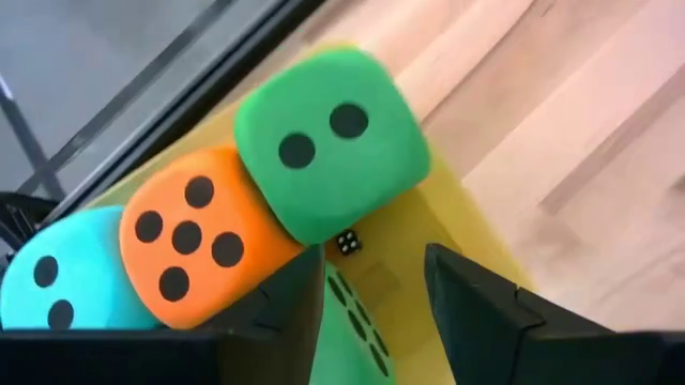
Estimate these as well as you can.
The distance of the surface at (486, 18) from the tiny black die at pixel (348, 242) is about 19.3 centimetres.
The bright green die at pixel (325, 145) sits 15.7 centimetres from the camera.
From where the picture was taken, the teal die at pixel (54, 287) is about 17.9 centimetres away.
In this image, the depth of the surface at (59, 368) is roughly 3.6 centimetres.
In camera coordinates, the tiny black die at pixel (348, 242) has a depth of 23.6 centimetres.
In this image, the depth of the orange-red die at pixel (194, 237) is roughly 16.9 centimetres.
